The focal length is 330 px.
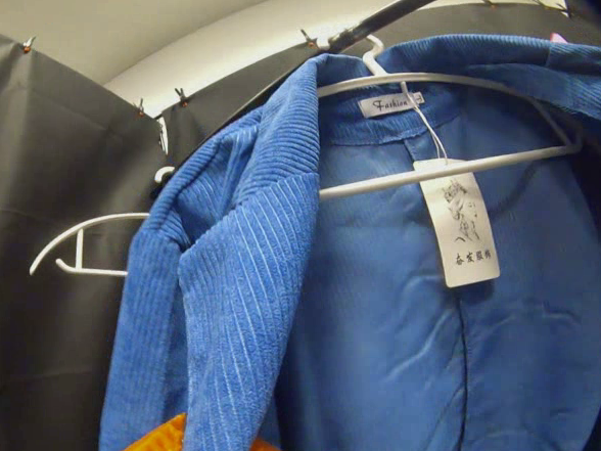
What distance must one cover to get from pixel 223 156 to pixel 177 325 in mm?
122

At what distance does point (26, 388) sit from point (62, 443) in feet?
0.56

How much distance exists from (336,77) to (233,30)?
6.966ft

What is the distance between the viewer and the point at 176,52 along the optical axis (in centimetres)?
194.4

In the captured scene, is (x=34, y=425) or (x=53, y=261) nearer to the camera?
(x=34, y=425)

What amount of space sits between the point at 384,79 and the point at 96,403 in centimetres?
83.1

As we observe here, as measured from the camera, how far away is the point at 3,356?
1.221ft

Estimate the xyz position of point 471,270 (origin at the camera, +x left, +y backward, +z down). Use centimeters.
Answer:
(-10.1, -16.9, 2.5)

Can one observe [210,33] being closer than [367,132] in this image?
No

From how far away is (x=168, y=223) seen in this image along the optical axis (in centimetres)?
19.0

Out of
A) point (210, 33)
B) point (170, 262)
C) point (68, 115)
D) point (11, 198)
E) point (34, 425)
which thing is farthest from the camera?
point (210, 33)

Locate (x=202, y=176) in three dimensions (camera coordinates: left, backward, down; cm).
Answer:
(6.1, -20.2, -3.7)

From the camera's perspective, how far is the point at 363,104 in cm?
22.3

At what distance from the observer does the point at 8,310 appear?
422 millimetres

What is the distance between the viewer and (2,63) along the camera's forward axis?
49.6cm

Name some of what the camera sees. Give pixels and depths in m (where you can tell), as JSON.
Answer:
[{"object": "paper tag", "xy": [462, 226], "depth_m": 0.181}, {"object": "blue jacket", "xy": [421, 333]}]

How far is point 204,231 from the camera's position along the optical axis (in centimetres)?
19.1

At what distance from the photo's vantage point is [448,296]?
0.567 ft
